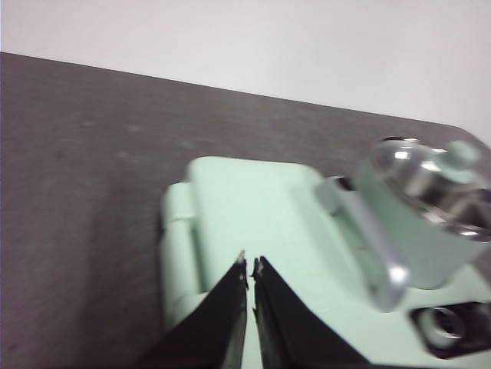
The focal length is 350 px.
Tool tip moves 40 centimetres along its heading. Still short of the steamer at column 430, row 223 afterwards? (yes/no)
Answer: no
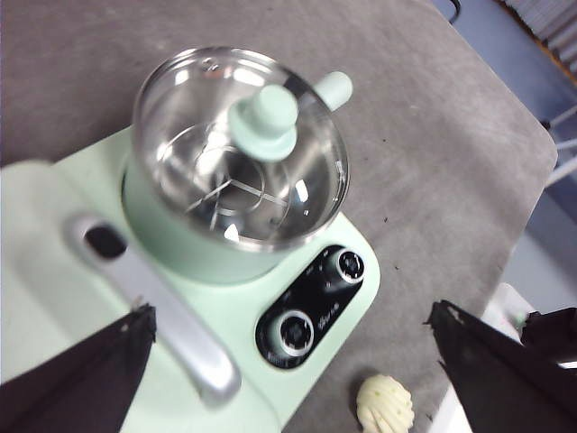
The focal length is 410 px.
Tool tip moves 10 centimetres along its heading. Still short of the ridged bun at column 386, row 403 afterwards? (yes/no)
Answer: yes
